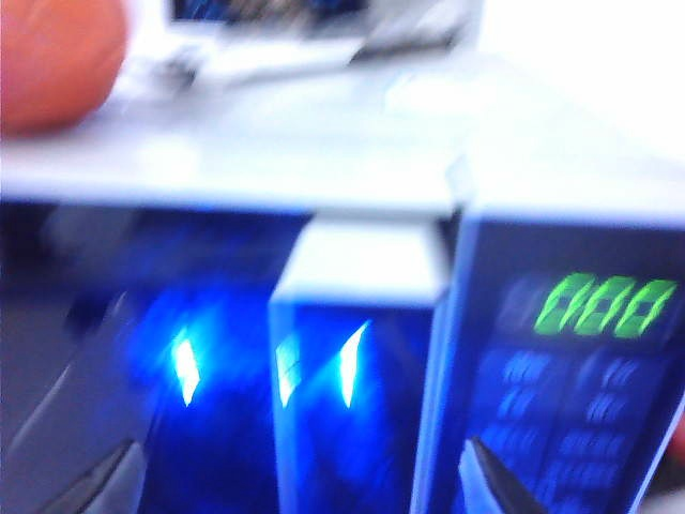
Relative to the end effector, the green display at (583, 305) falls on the right.
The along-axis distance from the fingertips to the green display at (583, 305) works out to 1.8 in.
